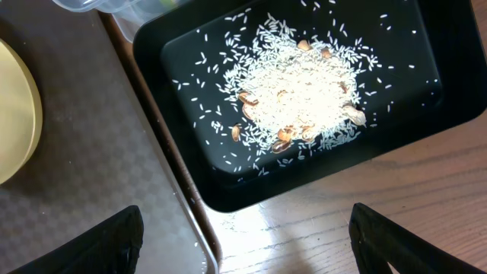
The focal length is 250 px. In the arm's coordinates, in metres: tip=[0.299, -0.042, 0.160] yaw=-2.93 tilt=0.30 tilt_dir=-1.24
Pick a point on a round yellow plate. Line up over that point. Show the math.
Round yellow plate: at (20, 109)
Where the gripper would land: (247, 147)
Error right in the image ≈ -0.248 m
Error up in the image ≈ 0.037 m
Image right, in the arm's axes = (cos(yaw), sin(yaw)) = (cos(-2.93), sin(-2.93)) = (-0.978, -0.210)
Image up, in the arm's axes = (-sin(yaw), cos(yaw)) = (0.210, -0.978)
Move = error right × image right + error up × image up = -0.248 × (-0.978, -0.210) + 0.037 × (0.210, -0.978) = (0.250, 0.016) m
New position = tip + move = (0.299, -0.042) + (0.250, 0.016) = (0.549, -0.026) m
Length of the move = √(0.250² + 0.016²) = 0.251 m
Lined up already (within 0.02 m)? 0.251 ≥ 0.02, so no
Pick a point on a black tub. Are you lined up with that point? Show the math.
Black tub: at (435, 105)
Where the gripper would land: (247, 147)
Error right in the image ≈ 0.190 m
Error up in the image ≈ 0.046 m
Image right, in the arm's axes = (cos(yaw), sin(yaw)) = (cos(-2.93), sin(-2.93)) = (-0.978, -0.210)
Image up, in the arm's axes = (-sin(yaw), cos(yaw)) = (0.210, -0.978)
Move = error right × image right + error up × image up = 0.190 × (-0.978, -0.210) + 0.046 × (0.210, -0.978) = (-0.176, -0.085) m
New position = tip + move = (0.299, -0.042) + (-0.176, -0.085) = (0.123, -0.127) m
Length of the move = √((-0.176)² + (-0.085)²) = 0.195 m
Lined up (within 0.02 m)? 0.195 ≥ 0.02, so no
